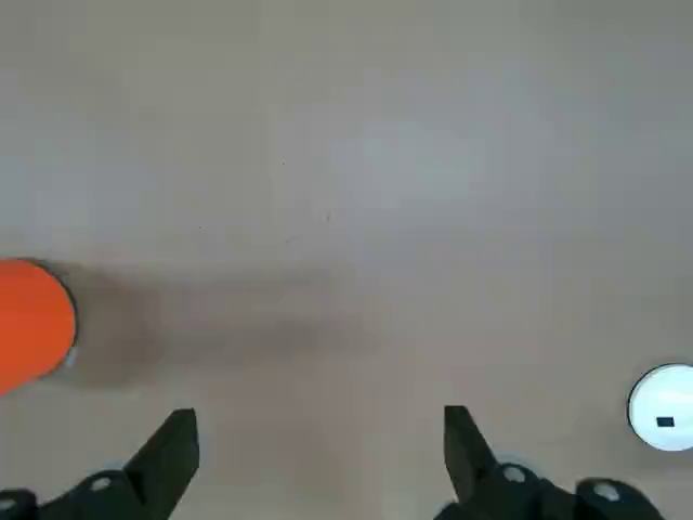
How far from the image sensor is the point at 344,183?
60.9 centimetres

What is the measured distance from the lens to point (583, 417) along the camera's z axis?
0.66m

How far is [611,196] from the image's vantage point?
24.09 inches

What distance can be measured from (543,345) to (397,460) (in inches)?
11.48

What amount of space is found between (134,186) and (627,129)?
719 mm

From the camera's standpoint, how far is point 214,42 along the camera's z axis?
0.58 metres

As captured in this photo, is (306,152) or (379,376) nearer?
(306,152)

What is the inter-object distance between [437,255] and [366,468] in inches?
14.13

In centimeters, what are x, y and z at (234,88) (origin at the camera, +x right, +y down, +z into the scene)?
(-16.1, -24.6, 59.1)

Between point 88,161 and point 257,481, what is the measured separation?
55.3 cm

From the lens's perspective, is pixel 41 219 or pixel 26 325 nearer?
pixel 26 325

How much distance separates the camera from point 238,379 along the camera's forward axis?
648 mm

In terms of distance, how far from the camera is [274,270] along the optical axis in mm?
625

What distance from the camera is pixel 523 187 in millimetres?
610

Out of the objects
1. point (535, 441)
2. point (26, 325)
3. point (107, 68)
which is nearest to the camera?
point (26, 325)

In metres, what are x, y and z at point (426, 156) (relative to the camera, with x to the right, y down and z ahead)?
(0.113, -0.152, 0.604)

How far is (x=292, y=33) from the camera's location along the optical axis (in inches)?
22.87

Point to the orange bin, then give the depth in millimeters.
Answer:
(33, 319), 540 millimeters
